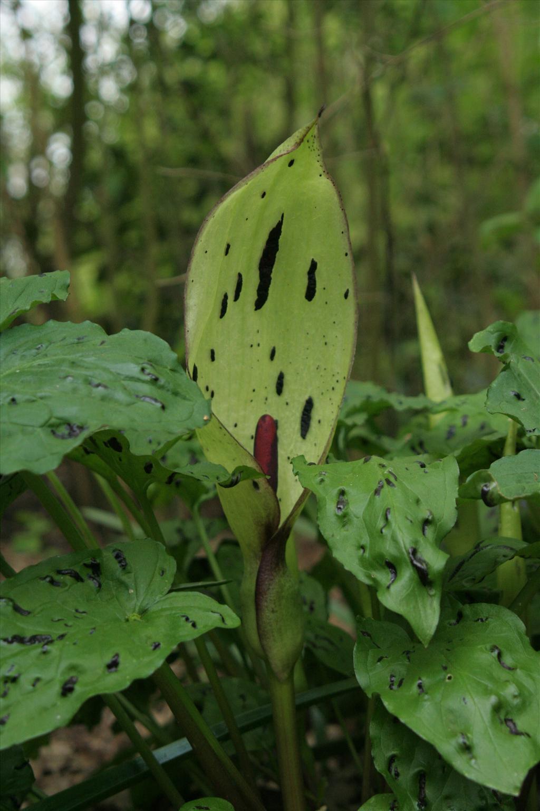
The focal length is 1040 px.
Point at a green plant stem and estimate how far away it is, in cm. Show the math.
Position in the image: (510, 529)
Endpoints: (508, 604), (510, 417)
Size in the image = √((510 - 508)² + (604 - 417)²) = 187 px
Actual size ≈ 8.5 cm
Depth = focal length × actual size / size in the image = 1040 × 8.5 / 187 = 47.3 cm
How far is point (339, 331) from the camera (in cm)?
48.0
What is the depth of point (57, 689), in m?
0.370
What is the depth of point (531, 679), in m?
0.395
